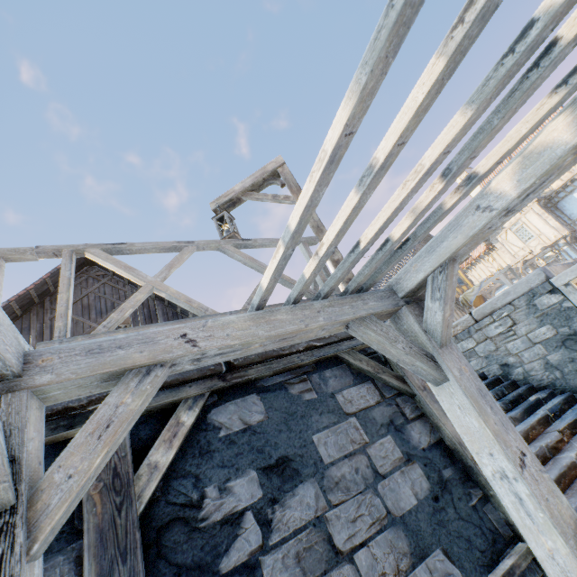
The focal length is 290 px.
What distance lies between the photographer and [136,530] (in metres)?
1.61

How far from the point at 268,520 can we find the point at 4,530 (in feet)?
4.65

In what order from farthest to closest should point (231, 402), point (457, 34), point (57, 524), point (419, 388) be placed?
point (419, 388), point (231, 402), point (57, 524), point (457, 34)

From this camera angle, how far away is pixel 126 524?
63.7 inches

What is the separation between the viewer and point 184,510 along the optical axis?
182cm

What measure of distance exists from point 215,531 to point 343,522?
872 mm

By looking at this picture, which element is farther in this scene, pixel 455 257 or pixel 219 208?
pixel 219 208

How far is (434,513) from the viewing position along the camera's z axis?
87.1 inches

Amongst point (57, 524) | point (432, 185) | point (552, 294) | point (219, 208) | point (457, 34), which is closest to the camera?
point (457, 34)

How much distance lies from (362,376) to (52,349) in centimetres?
255

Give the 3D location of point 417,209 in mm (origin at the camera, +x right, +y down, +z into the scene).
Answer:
(764, -466, 1703)

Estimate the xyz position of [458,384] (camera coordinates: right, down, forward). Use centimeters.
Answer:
(127, 72, 216)

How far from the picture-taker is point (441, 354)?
2.28 m

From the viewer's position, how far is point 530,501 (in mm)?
1843

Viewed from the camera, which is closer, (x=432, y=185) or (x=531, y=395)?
(x=432, y=185)

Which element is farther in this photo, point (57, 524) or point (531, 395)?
point (531, 395)

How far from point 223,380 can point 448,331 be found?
6.20ft

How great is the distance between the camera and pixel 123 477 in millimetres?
1761

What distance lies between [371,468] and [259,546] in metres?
1.02

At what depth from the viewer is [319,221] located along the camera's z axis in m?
4.20

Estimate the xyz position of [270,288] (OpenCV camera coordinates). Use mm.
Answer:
(-112, 3, 1755)

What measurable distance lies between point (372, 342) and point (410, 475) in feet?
3.81

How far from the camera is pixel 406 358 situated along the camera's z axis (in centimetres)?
226
